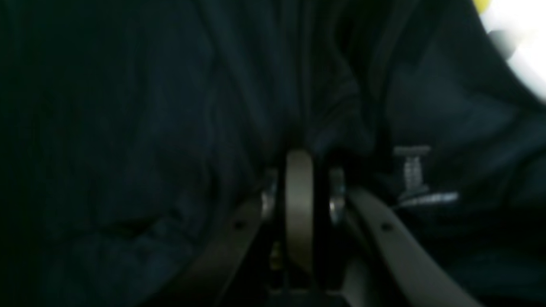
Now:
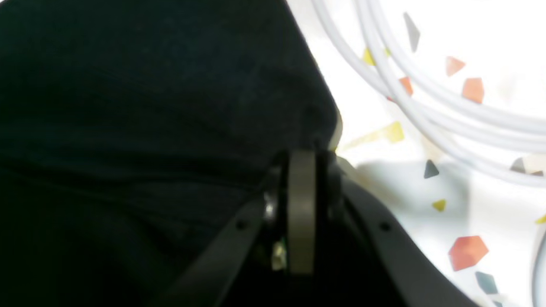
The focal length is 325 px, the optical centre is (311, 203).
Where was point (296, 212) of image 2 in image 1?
moved
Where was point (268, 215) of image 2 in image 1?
on the gripper
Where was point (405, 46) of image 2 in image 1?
out of view
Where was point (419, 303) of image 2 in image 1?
on the gripper
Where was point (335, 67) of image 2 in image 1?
out of view
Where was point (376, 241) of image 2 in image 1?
on the gripper
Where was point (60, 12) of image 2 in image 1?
out of view
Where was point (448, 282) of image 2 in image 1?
on the gripper
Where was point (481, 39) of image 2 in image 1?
out of view
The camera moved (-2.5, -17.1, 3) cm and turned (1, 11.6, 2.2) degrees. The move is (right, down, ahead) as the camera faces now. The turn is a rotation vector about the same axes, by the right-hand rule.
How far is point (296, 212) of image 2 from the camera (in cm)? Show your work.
Same point in image 1: it moved, so can't triangulate
Depth by eye ≈ 9.6 cm
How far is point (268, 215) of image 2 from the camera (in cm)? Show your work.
Same point in image 1: it moves with the camera, so can't triangulate
Depth by eye ≈ 9.2 cm
